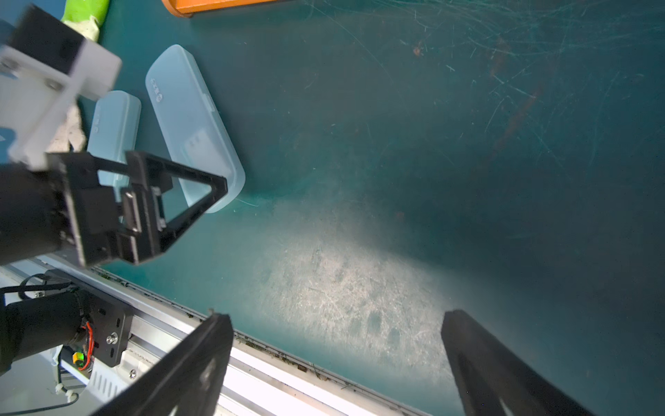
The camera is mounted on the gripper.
Robot, how far are your fingertips from the metal rail at pixel 274,356 in inches? Reply in plain English. Answer: It measures 7.1 inches.
